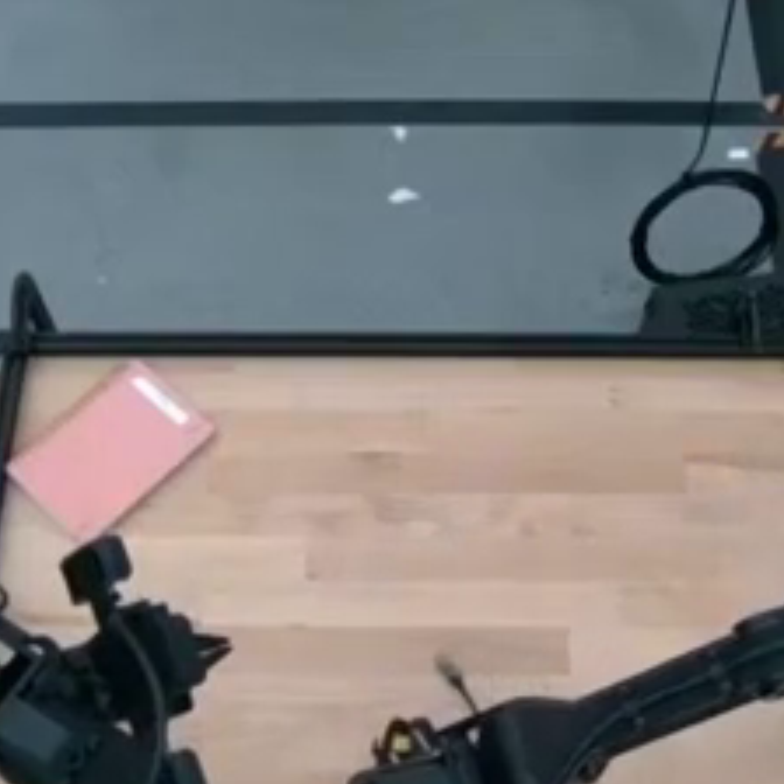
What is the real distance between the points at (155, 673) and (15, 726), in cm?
9.4
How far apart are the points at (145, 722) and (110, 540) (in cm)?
12.2
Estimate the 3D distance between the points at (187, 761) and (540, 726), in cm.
23.4
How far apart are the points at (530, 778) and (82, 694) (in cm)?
29.5
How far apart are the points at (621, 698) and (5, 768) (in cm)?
38.0
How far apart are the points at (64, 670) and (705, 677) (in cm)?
39.7
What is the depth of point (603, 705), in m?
0.735
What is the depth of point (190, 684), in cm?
67.8
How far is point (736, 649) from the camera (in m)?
0.693
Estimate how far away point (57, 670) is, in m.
0.678
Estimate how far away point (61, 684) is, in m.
0.673
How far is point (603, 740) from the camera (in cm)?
73.0
